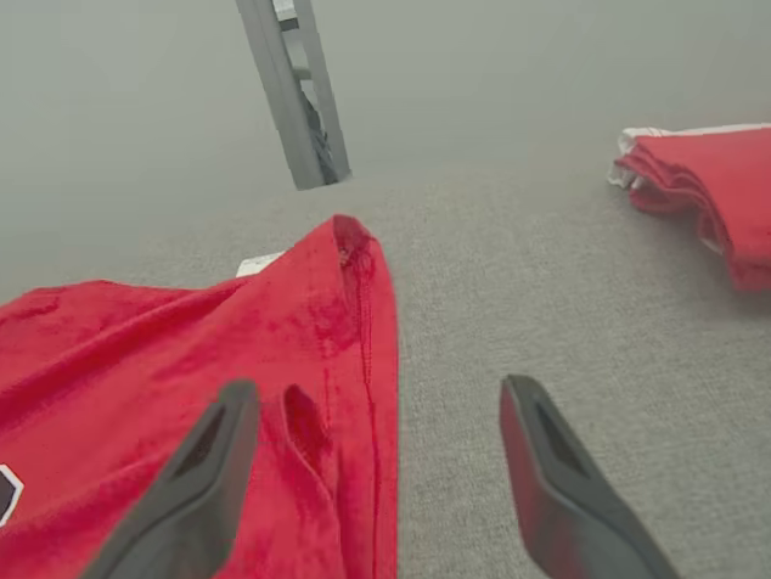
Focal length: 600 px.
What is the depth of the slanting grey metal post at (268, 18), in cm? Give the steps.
Physical size ≈ 7.2 cm
Edge pixels: (243, 26), (311, 6)
Apparent size = √((311 - 243)² + (26 - 6)²) = 71 px
Distance = focal length × physical size / apparent size = 600 × 7.2 / 71 = 60.8 cm
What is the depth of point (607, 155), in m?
0.376
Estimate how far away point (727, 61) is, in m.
0.644
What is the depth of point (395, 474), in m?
0.201
